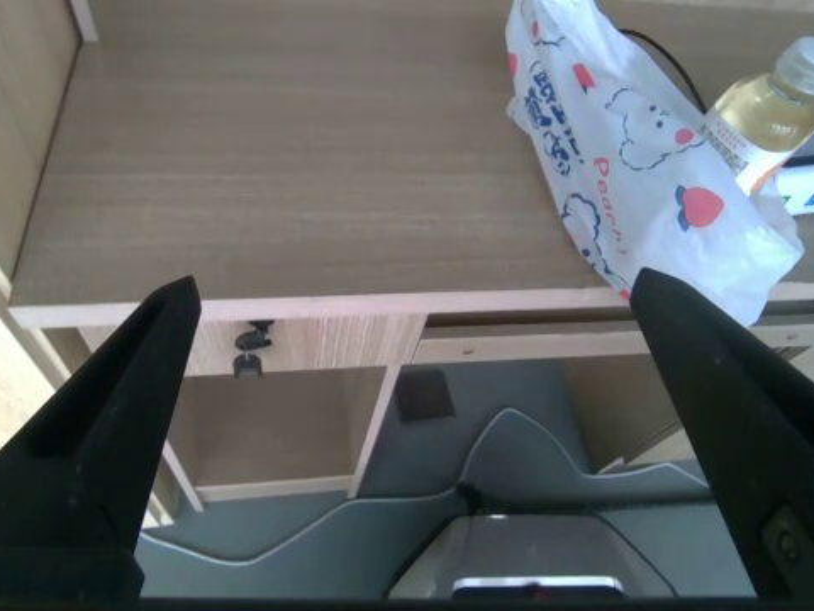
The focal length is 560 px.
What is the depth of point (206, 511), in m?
0.994
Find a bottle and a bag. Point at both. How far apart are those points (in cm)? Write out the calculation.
Bottle: at (762, 119), depth: about 39.0 cm
Bag: at (657, 211), depth: about 37.4 cm
Offset across the image: about 10.8 cm
Depth offset = 39.0 - 37.4 = 1.6 cm
Distance = sqrt(offset across the image^2 + depth offset^2) = sqrt(10.8^2 + 1.6^2) = 10.9 cm
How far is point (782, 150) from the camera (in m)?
0.395
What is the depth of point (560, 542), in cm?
103.6
